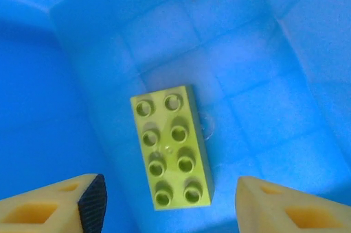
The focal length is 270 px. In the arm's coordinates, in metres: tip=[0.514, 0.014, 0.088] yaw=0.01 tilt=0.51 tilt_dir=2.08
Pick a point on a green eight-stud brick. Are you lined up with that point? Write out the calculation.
Green eight-stud brick: at (171, 147)
Where the gripper would land: (193, 153)
Error right in the image ≈ -0.012 m
Error up in the image ≈ 0.002 m
Image right, in the arm's axes = (cos(yaw), sin(yaw)) = (cos(0.01), sin(0.01)) = (1.000, 0.010)
Image up, in the arm's axes = (-sin(yaw), cos(yaw)) = (-0.010, 1.000)
Move = error right · image right + error up · image up = -0.012 · (1.000, 0.010) + 0.002 · (-0.010, 1.000) = (-0.012, 0.002) m
New position = tip + move = (0.514, 0.014) + (-0.012, 0.002) = (0.502, 0.016) m
Length of the move = √((-0.012)² + 0.002²) = 0.012 m
Lined up (within 0.02 m)? 0.012 < 0.02, so yes
